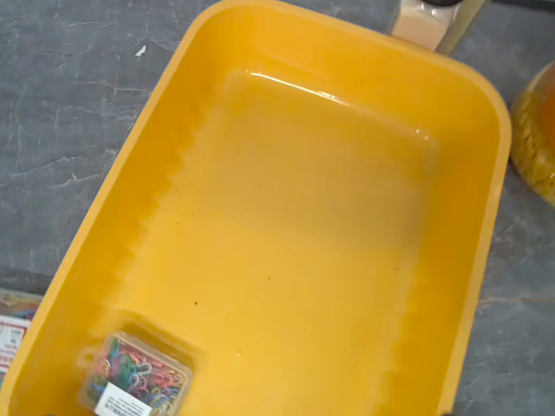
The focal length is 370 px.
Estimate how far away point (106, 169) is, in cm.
33.9
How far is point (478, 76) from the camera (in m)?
0.269
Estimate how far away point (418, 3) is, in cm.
27.0
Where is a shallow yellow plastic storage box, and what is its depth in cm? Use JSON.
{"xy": [286, 227], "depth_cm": 31.3}
